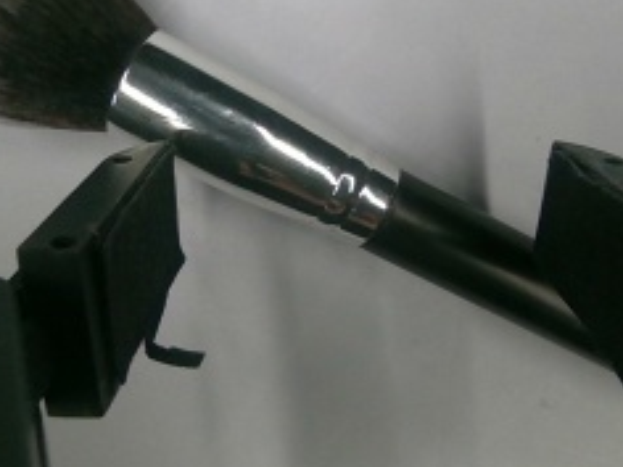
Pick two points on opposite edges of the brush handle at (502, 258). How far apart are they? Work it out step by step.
Actual size ≈ 1.3 cm
Edges: (480, 303), (516, 233)
Size in the image = sqrt((516 - 480)^2 + (303 - 233)^2) = 79 px
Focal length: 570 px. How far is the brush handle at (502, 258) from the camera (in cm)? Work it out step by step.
Depth = focal length * actual size / size in the image = 570 * 1.3 / 79 = 9.4 cm
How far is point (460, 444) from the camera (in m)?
0.129
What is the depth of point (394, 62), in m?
0.114
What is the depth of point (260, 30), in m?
0.113
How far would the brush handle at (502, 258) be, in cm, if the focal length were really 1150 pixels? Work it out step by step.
Depth = focal length * actual size / size in the image = 1150 * 1.3 / 79 = 18.9 cm
